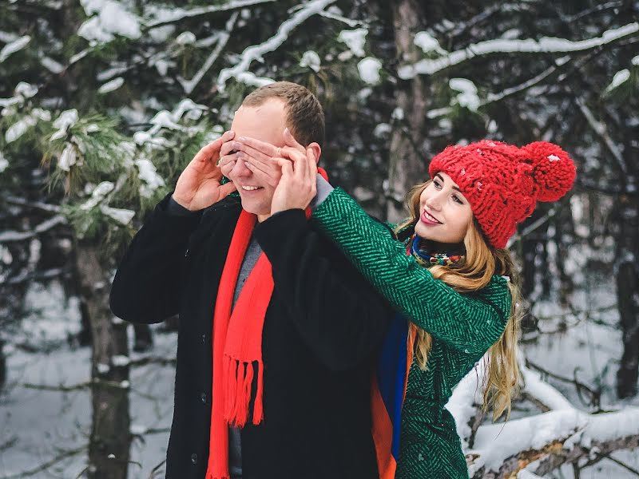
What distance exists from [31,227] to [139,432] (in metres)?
3.25

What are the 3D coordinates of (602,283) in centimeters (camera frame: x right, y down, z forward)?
(470, 74, 1028)

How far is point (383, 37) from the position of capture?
15.5 feet

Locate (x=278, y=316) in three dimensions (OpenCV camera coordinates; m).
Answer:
(-0.10, 0.18, 1.42)

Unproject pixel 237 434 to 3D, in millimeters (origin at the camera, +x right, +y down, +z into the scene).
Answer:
(-200, 477, 1497)

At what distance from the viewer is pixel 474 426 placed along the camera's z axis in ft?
7.70

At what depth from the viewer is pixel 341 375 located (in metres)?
1.45

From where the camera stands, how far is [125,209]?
2.94m

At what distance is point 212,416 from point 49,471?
6.10 metres

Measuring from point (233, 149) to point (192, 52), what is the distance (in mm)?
2401

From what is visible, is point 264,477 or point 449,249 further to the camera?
point 449,249

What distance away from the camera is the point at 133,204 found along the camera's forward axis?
2.91m

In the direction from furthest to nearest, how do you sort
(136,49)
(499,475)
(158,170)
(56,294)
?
(56,294) > (136,49) > (158,170) > (499,475)

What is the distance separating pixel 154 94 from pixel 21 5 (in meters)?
1.12

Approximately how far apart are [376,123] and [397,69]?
89 centimetres

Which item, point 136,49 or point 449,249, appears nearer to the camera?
point 449,249

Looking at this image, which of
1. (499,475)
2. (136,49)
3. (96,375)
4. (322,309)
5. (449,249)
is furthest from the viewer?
(96,375)

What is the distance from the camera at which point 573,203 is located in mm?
5295

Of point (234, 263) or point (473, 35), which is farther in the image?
point (473, 35)

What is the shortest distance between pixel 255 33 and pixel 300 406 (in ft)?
11.6

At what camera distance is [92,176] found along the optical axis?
8.81 feet

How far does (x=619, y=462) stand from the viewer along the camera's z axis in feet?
9.70

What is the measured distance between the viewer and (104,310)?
494 cm
